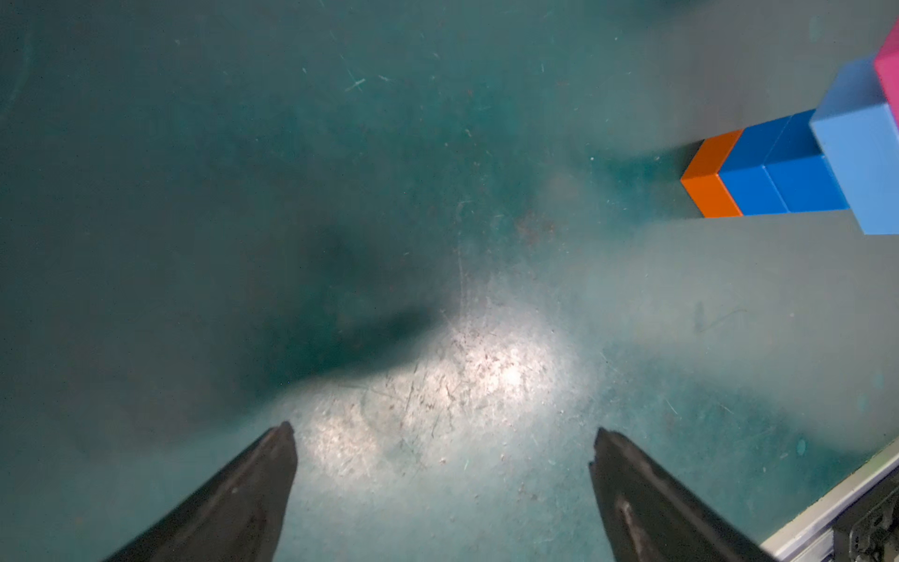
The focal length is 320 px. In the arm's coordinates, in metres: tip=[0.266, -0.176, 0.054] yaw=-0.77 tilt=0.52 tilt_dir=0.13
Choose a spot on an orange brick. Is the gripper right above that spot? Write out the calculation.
Orange brick: pixel (700, 180)
Where the gripper would land: (412, 391)
Error right in the image ~ 0.153 m
Error up in the image ~ 0.090 m
Image right, in the arm's axes = (cos(yaw), sin(yaw)) = (cos(-0.77), sin(-0.77)) = (0.718, -0.696)
Image up, in the arm's axes = (-sin(yaw), cos(yaw)) = (0.696, 0.718)
Move = error right * image right + error up * image up = 0.153 * (0.718, -0.696) + 0.090 * (0.696, 0.718) = (0.172, -0.042) m
New position = tip + move = (0.266, -0.176) + (0.172, -0.042) = (0.438, -0.218) m
Distance to move = sqrt(0.172**2 + (-0.042)**2) = 0.177 m
Lined up (within 0.02 m)? 0.177 >= 0.02, so no
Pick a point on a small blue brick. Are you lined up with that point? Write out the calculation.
Small blue brick: pixel (744, 176)
Where the gripper would land: (412, 391)
Error right in the image ~ 0.153 m
Error up in the image ~ 0.089 m
Image right, in the arm's axes = (cos(yaw), sin(yaw)) = (cos(-0.77), sin(-0.77)) = (0.718, -0.696)
Image up, in the arm's axes = (-sin(yaw), cos(yaw)) = (0.696, 0.718)
Move = error right * image right + error up * image up = 0.153 * (0.718, -0.696) + 0.089 * (0.696, 0.718) = (0.172, -0.043) m
New position = tip + move = (0.266, -0.176) + (0.172, -0.043) = (0.438, -0.219) m
Distance to move = sqrt(0.172**2 + (-0.043)**2) = 0.177 m
Lined up (within 0.02 m)? 0.177 >= 0.02, so no
